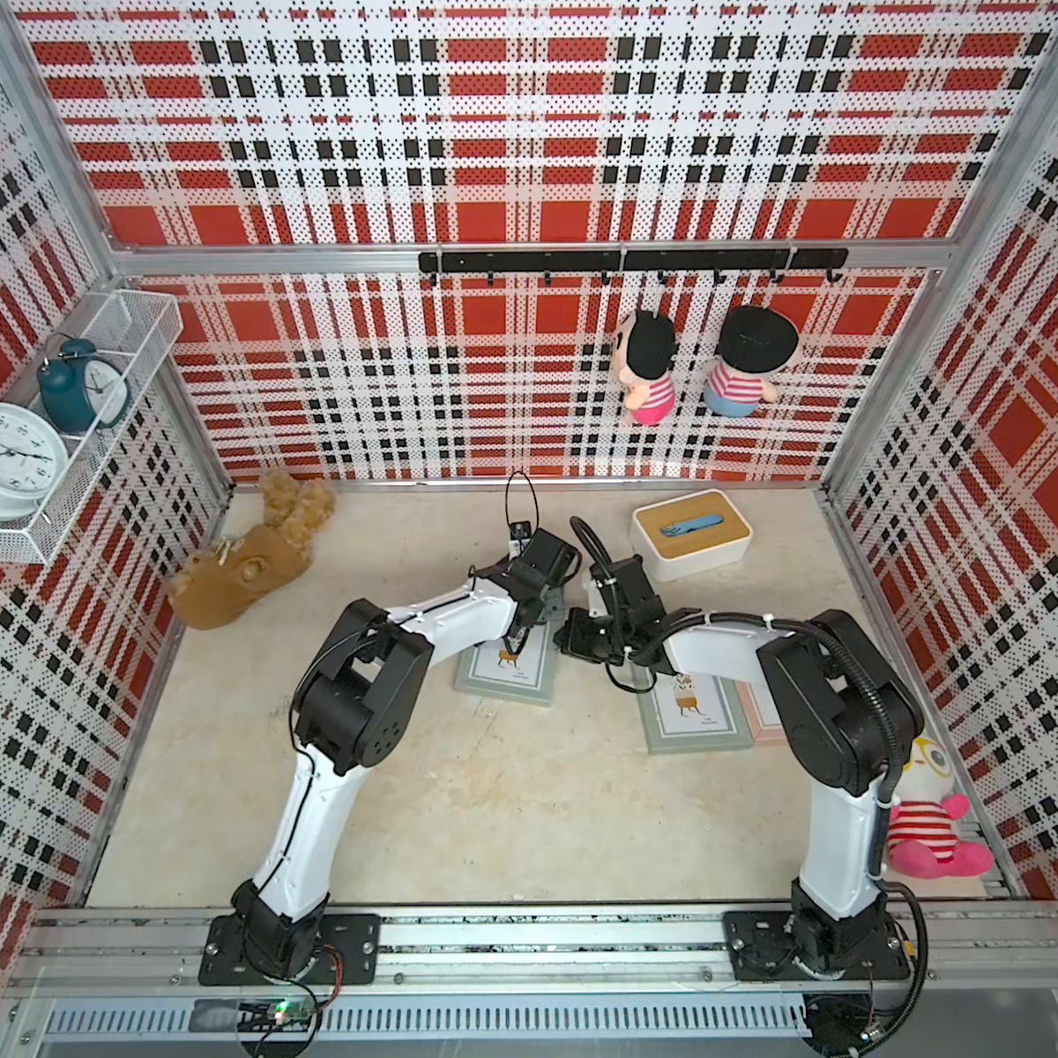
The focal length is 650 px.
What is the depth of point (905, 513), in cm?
107.2
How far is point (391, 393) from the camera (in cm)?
113.8
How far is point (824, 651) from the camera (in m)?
0.587
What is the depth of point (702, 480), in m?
1.283
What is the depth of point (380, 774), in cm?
89.3
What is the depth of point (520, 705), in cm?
95.9
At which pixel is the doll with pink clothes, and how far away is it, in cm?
(643, 363), 95.1 cm
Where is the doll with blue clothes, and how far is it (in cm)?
(740, 376), 99.0 cm
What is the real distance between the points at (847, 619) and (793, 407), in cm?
70.7
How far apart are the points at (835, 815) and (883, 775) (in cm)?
5.7
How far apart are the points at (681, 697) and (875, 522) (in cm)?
53.0
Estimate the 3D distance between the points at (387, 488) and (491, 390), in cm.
30.6
